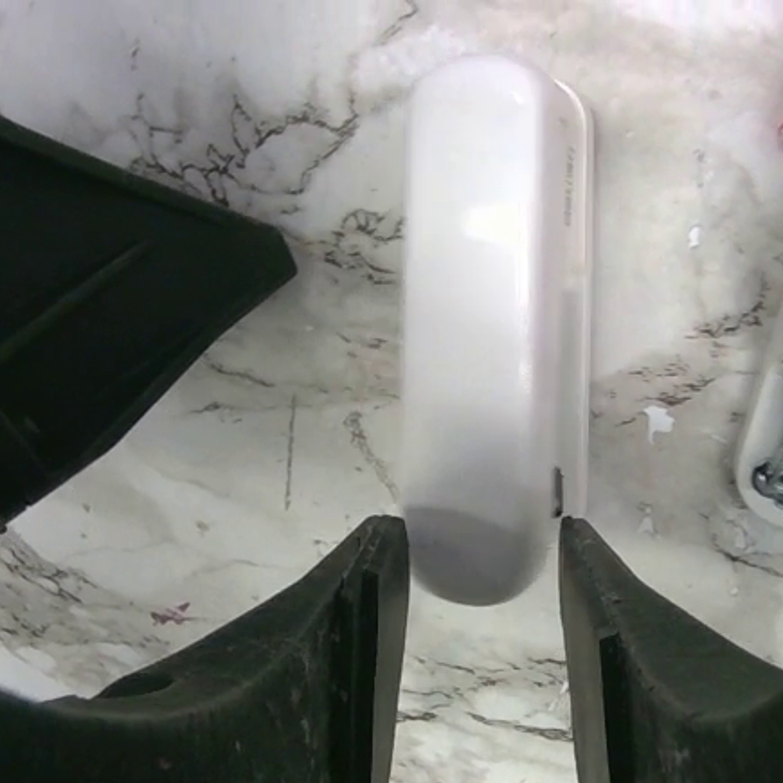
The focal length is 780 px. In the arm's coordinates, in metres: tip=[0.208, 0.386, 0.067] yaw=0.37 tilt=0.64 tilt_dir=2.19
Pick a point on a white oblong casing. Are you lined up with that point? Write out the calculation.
White oblong casing: pixel (501, 130)
Going straight down, the gripper lands at: (481, 535)
Error right in the picture ≈ 0.004 m
Error up in the picture ≈ 0.073 m
Picture right, in the arm's axes = (cos(yaw), sin(yaw)) = (cos(0.37), sin(0.37)) = (0.932, 0.362)
Picture up, in the arm's axes = (-sin(yaw), cos(yaw)) = (-0.362, 0.932)
Move = error right · picture right + error up · picture up = 0.004 · (0.932, 0.362) + 0.073 · (-0.362, 0.932) = (-0.023, 0.069) m
New position = tip + move = (0.208, 0.386) + (-0.023, 0.069) = (0.185, 0.455) m
Distance to move = √((-0.023)² + 0.069²) = 0.073 m
Lined up (within 0.02 m)? 0.073 ≥ 0.02, so no
